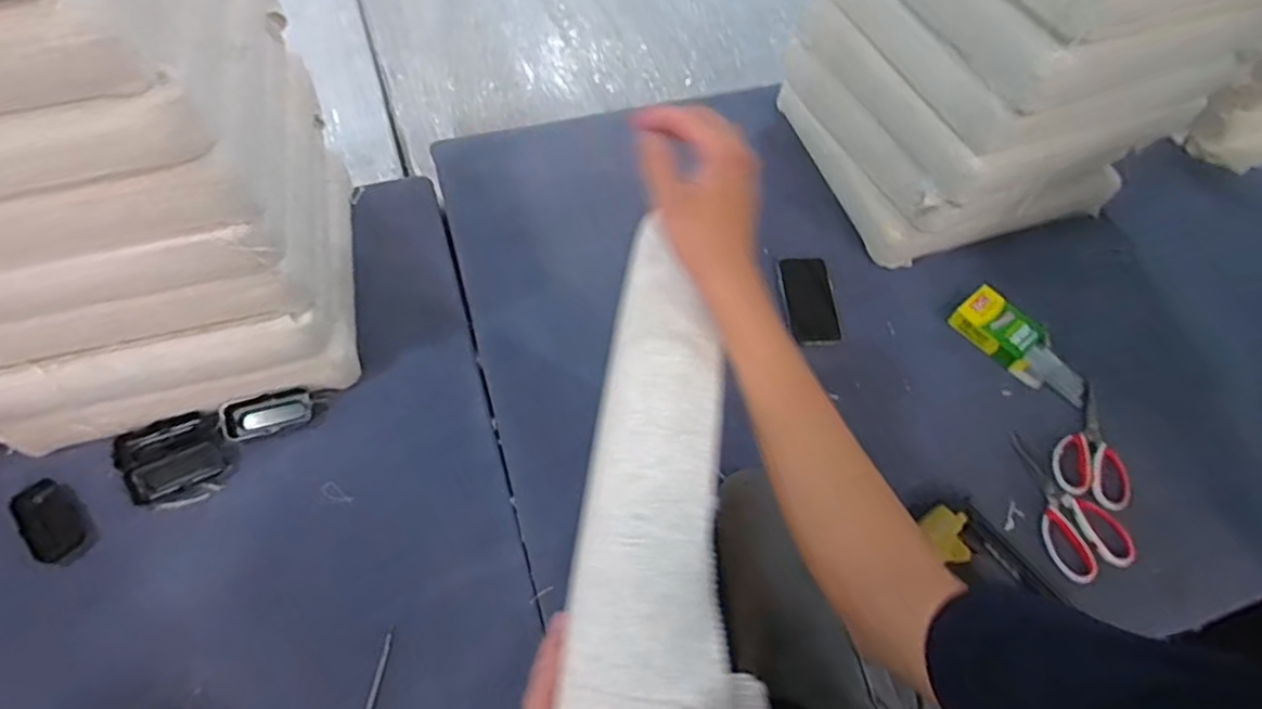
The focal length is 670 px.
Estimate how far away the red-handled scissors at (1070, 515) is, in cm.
91.5
